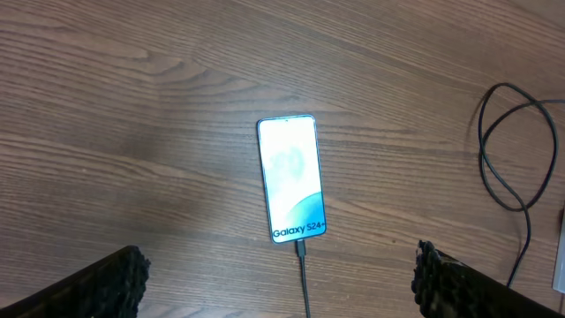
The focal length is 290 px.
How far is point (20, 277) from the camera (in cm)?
29.6
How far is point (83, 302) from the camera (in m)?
0.068
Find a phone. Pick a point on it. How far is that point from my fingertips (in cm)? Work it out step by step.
Where the fingertips would meet: at (280, 261), depth ≈ 9.5 cm
Phone: at (287, 132), depth ≈ 36.0 cm
Ahead = object depth − fingertip depth = 36.0 − 9.5 = 26.5 cm
Right of the fingertips ≈ 0.6 cm
Down from the fingertips ≈ -6.7 cm
Distance = √(ahead² + right² + down²) = √(26.5² + 0.6² + (-6.7)²) = 27.3 cm
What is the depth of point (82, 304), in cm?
6.8
